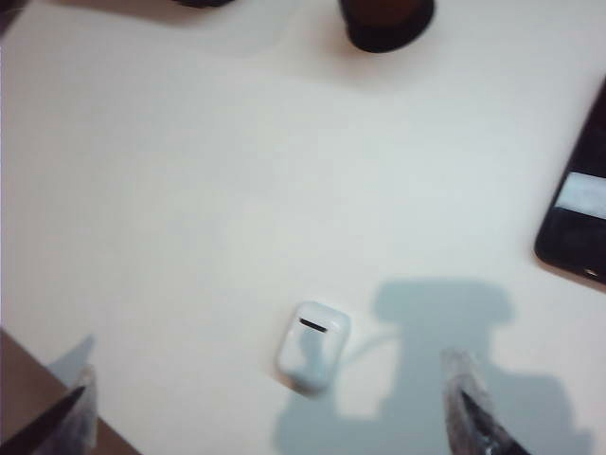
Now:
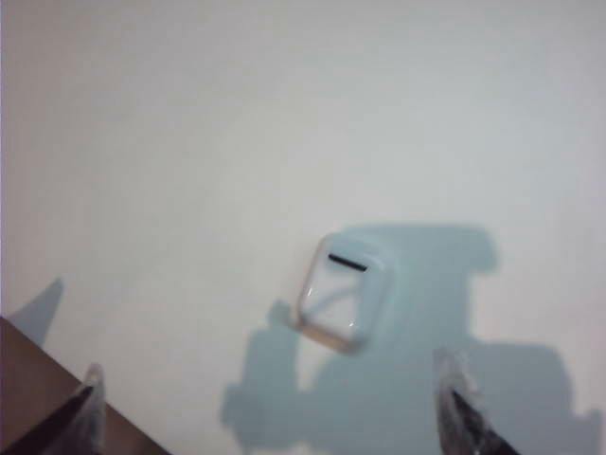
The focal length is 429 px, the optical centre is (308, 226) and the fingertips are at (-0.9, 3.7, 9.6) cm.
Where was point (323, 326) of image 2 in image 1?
[294, 374]
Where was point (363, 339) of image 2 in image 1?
[324, 385]
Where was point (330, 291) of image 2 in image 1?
[301, 346]
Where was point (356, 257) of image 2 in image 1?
[319, 321]
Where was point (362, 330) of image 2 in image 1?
[323, 378]
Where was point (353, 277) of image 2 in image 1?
[317, 336]
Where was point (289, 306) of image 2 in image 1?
[268, 359]
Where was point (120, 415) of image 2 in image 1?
[123, 441]
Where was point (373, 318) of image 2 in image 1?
[332, 369]
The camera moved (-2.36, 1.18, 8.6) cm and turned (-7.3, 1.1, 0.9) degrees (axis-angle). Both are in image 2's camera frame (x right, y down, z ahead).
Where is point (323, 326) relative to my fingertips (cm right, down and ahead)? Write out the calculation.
In image 1: (294, 374)
Lens distortion: small
Without the rotation = (294, 374) rotated by (7.3, -1.1, -0.9) degrees = (288, 315)
Parallax in x = 288 - 323 = -35 px
Pixels from centre = 288 - 308 = -20 px
Depth = (focal length * move right - pixels from centre * move ahead) / parallax = (429 * (-2.36) - (-20) * 8.6) / (-35) = (-1012.44 - (-172)) / (-35) = -840.44 / (-35) = 24.0 cm
Right of the camera = (x - centre x) * depth / focal length = (323 - 308) * 24.0 / 429 = 0.8 cm
Down from the camera = (y - centre y) * depth / focal length = (326 - 226) * 24.0 / 429 = 5.6 cm
Offset = (right, down, depth) - fingertips = (0.8, 5.6, 24.0) - (-0.9, 3.7, 9.6) = (1.7, 1.9, 14.4) cm
Between the fingers? no
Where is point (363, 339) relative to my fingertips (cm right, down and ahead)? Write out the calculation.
In image 1: (324, 385)
Lens distortion: small
Without the rotation = (324, 385) rotated by (7.3, -1.1, -0.9) degrees = (317, 325)
Parallax in x = 317 - 363 = -46 px
Pixels from centre = 317 - 308 = 9 px
Depth = (focal length * move right - pixels from centre * move ahead) / parallax = (429 * (-2.36) - 9 * 8.6) / (-46) = (-1012.44 - 77.4) / (-46) = -1089.84 / (-46) = 23.7 cm
Right of the camera = (x - centre x) * depth / focal length = (363 - 308) * 23.7 / 429 = 3.0 cm
Down from the camera = (y - centre y) * depth / focal length = (339 - 226) * 23.7 / 429 = 6.2 cm
Offset = (right, down, depth) - fingertips = (3.0, 6.2, 23.7) - (-0.9, 3.7, 9.6) = (3.9, 2.5, 14.1) cm
Between the fingers? no
